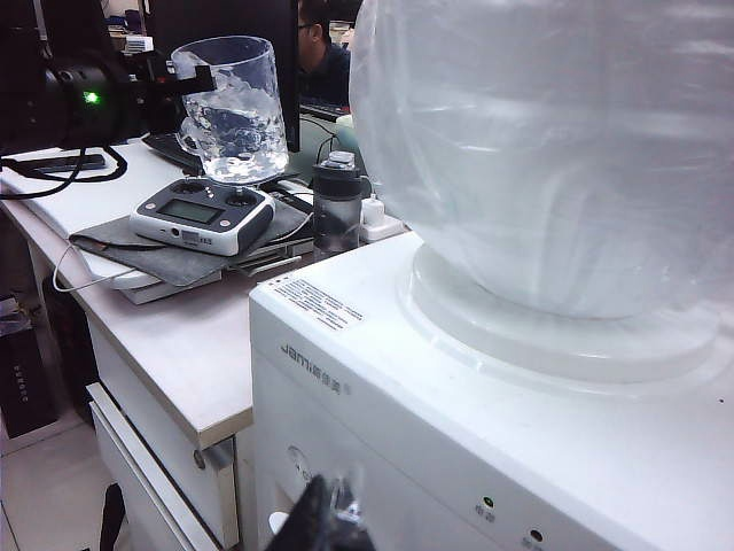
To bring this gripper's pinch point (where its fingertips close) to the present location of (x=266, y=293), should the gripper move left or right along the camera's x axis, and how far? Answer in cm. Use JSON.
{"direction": "left", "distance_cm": 6.3}

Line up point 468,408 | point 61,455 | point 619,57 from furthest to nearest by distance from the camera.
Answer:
point 61,455 → point 468,408 → point 619,57

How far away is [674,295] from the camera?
0.24m

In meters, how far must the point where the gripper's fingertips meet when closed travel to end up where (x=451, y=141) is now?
0.17

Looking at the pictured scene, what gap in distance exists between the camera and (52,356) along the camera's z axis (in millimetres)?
1640

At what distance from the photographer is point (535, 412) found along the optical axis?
257 mm

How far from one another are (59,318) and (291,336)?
4.518ft

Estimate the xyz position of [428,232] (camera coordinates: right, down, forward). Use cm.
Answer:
(2.9, -2.2, 28.0)

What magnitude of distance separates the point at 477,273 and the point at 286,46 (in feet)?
2.47

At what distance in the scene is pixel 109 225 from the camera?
0.78m

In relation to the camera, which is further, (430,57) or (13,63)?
(13,63)

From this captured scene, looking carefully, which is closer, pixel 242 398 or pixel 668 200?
pixel 668 200

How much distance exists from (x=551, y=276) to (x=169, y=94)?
0.29 m

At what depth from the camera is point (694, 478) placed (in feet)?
0.74

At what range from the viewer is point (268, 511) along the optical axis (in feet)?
1.37

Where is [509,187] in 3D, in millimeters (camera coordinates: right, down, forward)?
(59, -37, 225)

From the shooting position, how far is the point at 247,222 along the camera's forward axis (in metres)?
0.74

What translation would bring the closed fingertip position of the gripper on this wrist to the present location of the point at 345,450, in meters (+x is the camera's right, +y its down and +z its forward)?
(-0.008, 0.068, 0.216)

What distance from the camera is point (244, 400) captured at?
56.4 cm

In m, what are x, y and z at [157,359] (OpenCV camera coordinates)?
(-0.255, 0.102, 0.620)

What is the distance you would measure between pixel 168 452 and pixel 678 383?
594mm

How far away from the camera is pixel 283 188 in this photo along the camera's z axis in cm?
101.6

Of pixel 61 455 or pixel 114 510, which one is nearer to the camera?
pixel 114 510

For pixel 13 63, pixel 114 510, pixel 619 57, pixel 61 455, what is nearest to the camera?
pixel 619 57

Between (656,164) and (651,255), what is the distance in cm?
4.3

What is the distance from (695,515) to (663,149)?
144 millimetres

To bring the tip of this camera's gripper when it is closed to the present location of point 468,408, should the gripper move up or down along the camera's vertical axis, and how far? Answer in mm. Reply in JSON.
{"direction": "down", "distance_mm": 29}
